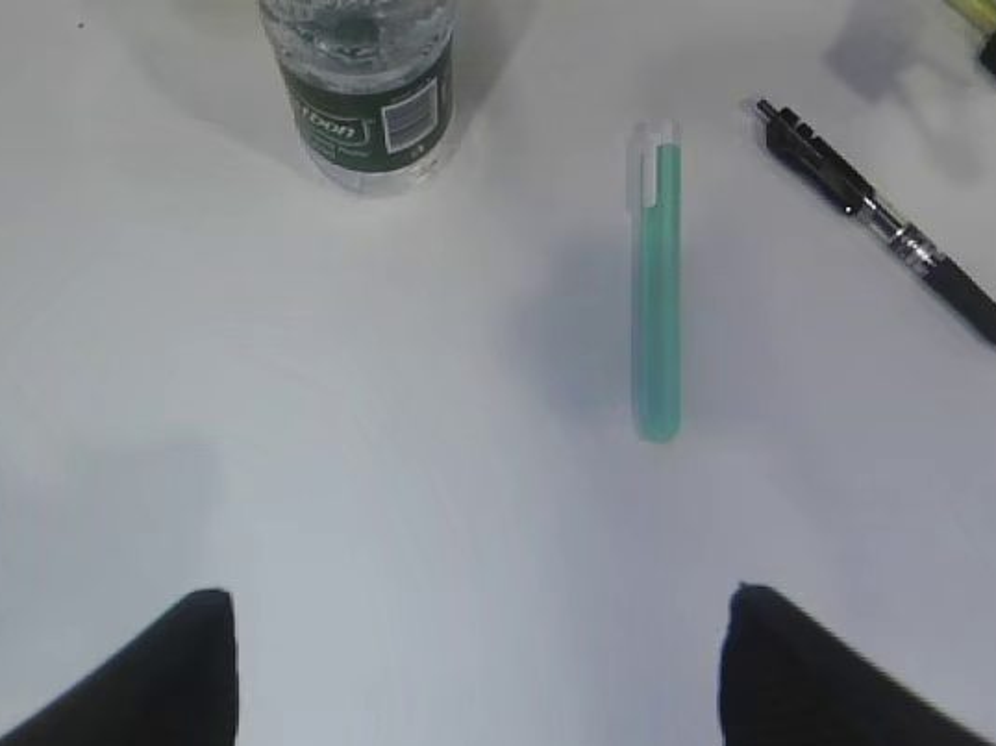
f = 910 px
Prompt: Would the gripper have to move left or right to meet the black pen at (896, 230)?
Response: Right.

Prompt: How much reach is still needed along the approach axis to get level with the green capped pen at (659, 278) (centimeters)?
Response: 24.4 centimeters in the pointing direction.

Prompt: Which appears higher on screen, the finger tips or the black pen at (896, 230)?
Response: The black pen at (896, 230) is higher in the picture.

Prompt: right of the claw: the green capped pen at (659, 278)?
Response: Yes.

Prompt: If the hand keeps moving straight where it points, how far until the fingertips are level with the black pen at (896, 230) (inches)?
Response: Close to 10.2 inches.

